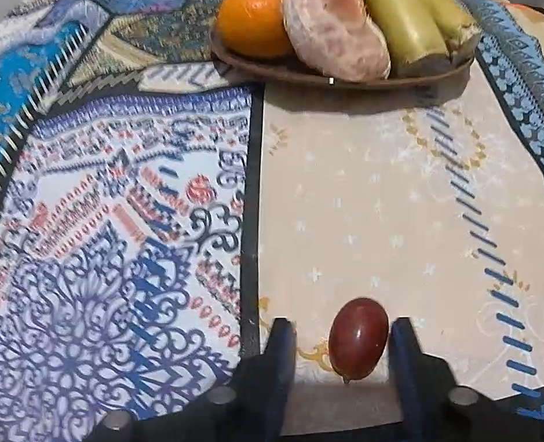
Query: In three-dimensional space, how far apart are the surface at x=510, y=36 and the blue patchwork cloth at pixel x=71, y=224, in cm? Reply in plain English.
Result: The surface at x=510, y=36 and the blue patchwork cloth at pixel x=71, y=224 are 37.2 cm apart.
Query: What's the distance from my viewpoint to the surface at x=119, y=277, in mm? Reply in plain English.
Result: The surface at x=119, y=277 is at a depth of 146 mm.
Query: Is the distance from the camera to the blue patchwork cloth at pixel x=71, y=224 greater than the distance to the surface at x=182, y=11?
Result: no
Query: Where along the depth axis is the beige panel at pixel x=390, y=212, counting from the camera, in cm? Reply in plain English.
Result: From the viewpoint of this photo, the beige panel at pixel x=390, y=212 is 15.2 cm away.
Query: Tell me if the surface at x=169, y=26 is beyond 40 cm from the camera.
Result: no
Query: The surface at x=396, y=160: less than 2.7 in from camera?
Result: no
